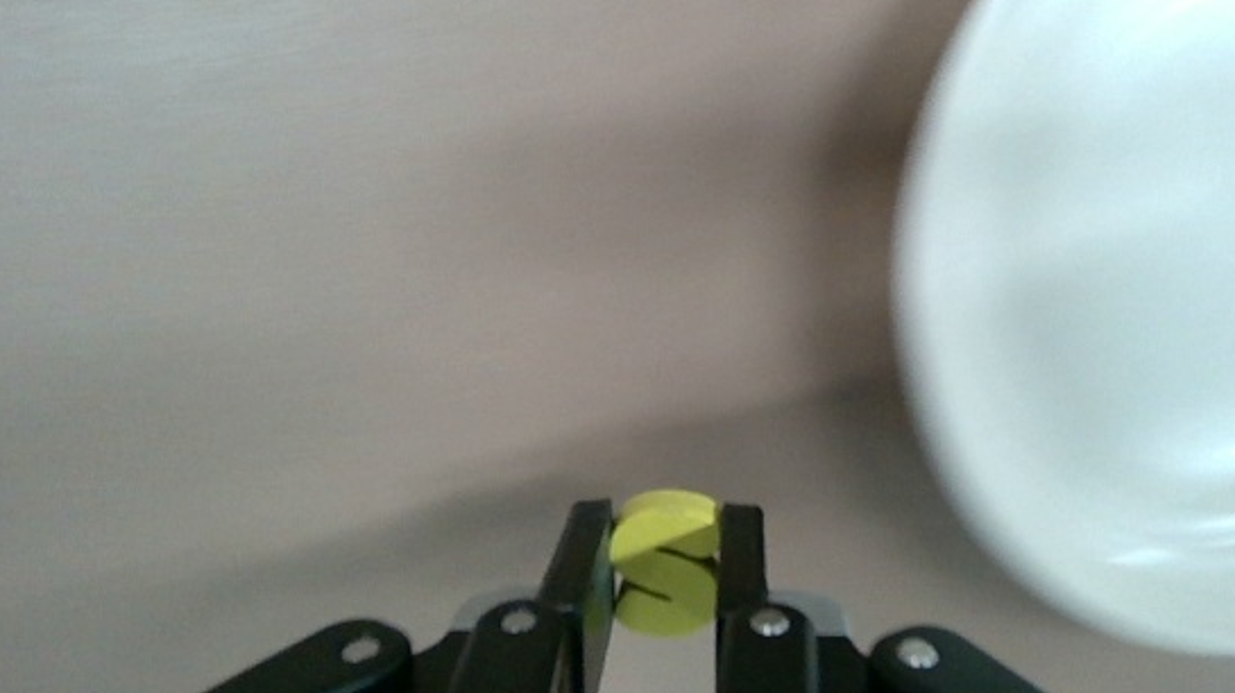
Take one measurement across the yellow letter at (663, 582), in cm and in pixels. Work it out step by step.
Real size ≈ 2.4 cm
Endpoints: (662, 637), (666, 490)
Size in the image = sqrt((666 - 662)^2 + (637 - 490)^2) = 147 px
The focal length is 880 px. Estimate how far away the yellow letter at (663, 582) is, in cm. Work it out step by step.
Distance from the camera = focal length * real size / size in the image = 880 * 2.4 / 147 = 14.4 cm
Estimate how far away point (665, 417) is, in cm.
19.9
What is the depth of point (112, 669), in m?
0.19
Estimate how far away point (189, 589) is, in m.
0.19
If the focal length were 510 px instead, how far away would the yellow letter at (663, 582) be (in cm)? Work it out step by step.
Distance from the camera = focal length * real size / size in the image = 510 * 2.4 / 147 = 8.3 cm
